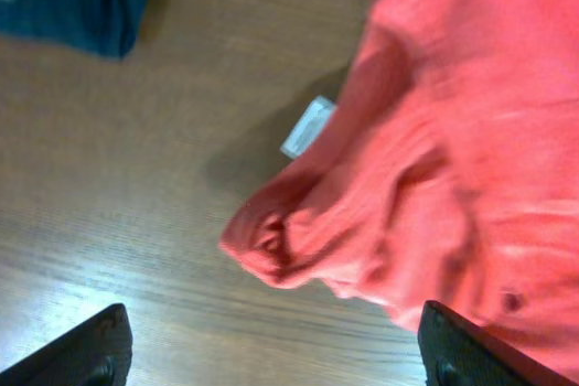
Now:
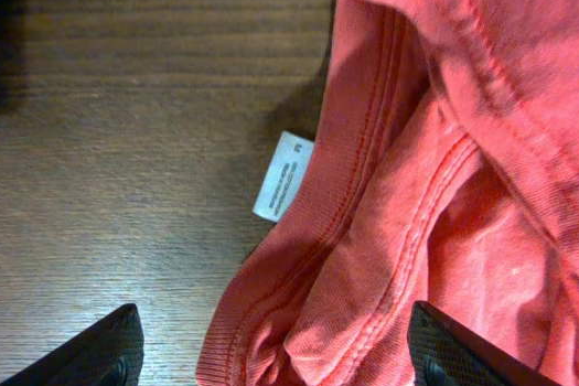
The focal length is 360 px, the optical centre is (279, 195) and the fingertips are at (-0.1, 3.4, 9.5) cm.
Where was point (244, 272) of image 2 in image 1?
[266, 187]
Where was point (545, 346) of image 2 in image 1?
[455, 278]
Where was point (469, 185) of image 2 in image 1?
[424, 156]
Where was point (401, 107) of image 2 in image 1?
[393, 93]
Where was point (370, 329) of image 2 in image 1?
[342, 215]
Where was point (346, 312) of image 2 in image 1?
[329, 205]
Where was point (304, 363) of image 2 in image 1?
[295, 231]
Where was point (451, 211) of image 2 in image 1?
[410, 168]
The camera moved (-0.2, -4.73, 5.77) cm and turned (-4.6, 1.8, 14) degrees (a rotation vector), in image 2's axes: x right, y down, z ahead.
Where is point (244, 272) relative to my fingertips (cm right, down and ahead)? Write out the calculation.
In image 1: (266, 187)
Lens distortion: small
With the camera's turn undone = (266, 187) rotated by (4.6, -1.8, -14) degrees = (250, 163)
Shift in y = 163 - 272 = -109 px
Pixels from centre = 163 - 195 = -32 px
Depth = (focal length × move down - pixels from centre × move ahead) / shift = (360 × (-4.73) - (-32) × 5.77) / (-109) = (-1702.8 - (-184.64)) / (-109) = -1518.16 / (-109) = 13.9 cm
Right of the camera = (x - centre x) × depth / focal length = (244 - 279) × 13.9 / 360 = -1.4 cm
Down from the camera = (y - centre y) × depth / focal length = (272 - 195) × 13.9 / 360 = 3.0 cm
From the fingertips = (right, down, depth) - fingertips = (-1.4, 3.0, 13.9) - (-0.1, 3.4, 9.5) = (-1.3, -0.4, 4.4) cm
Is that point where the fingertips would close? no
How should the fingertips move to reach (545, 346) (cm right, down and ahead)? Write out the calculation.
In image 1: (455, 278)
Lens distortion: small
With the camera's turn undone = (455, 278) rotated by (4.6, -1.8, -14) degrees = (451, 205)
Shift in y = 205 - 346 = -141 px
Pixels from centre = 205 - 195 = 10 px
Depth = (focal length × move down - pixels from centre × move ahead) / shift = (360 × (-4.73) - 10 × 5.77) / (-141) = (-1702.8 - 57.7) / (-141) = -1760.5 / (-141) = 12.5 cm
Right of the camera ≈ 9.4 cm
Down from the camera ≈ 5.4 cm
From the fingertips = (right, down, depth) - fingertips = (9.4, 5.4, 12.5) - (-0.1, 3.4, 9.5) = (9.5, 2.0, 3.0) cm
Is that point where the fingertips would close? no
